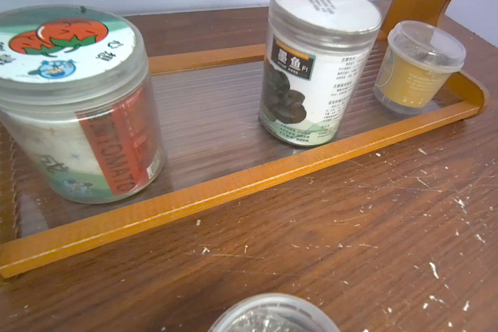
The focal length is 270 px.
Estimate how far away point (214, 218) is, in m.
0.221
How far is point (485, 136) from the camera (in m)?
0.348
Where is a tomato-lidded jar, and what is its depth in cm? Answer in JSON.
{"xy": [54, 63], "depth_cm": 13.7}
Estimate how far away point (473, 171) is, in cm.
30.5
